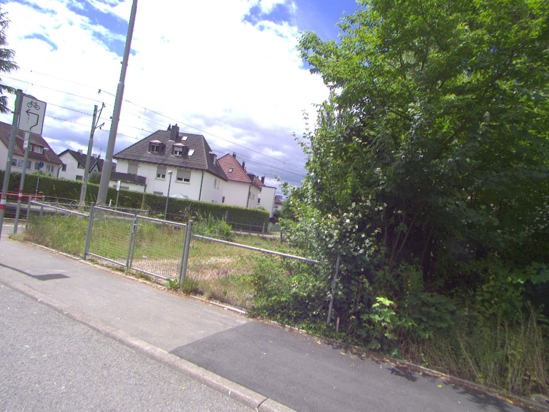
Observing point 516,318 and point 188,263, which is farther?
point 188,263

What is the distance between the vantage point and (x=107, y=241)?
9259mm

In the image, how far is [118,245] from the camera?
882 centimetres

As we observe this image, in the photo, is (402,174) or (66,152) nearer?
(402,174)

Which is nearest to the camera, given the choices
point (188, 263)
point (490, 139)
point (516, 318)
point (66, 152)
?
point (490, 139)

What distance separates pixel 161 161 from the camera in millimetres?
40572

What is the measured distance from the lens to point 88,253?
23.4 ft

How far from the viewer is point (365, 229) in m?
4.68

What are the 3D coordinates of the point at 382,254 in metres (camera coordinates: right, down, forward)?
(1.50, 0.66, 4.74)

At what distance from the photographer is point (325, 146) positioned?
15.9ft

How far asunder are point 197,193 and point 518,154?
122ft

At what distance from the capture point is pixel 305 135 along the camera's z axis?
459cm

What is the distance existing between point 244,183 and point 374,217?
5125 cm

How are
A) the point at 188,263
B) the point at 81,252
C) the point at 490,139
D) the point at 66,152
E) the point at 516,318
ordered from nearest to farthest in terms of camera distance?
1. the point at 490,139
2. the point at 516,318
3. the point at 81,252
4. the point at 188,263
5. the point at 66,152

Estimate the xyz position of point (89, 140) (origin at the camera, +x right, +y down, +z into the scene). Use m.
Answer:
(-12.10, -4.13, 21.95)

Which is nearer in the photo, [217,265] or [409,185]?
[409,185]

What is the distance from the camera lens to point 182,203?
30057 mm

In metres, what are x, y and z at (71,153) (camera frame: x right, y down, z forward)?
(-40.81, -10.20, 67.60)

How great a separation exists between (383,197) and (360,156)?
3.02 feet

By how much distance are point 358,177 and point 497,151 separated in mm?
1788

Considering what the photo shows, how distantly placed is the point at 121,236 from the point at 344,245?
789 centimetres

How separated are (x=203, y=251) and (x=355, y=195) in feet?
22.5

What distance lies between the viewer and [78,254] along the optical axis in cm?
736
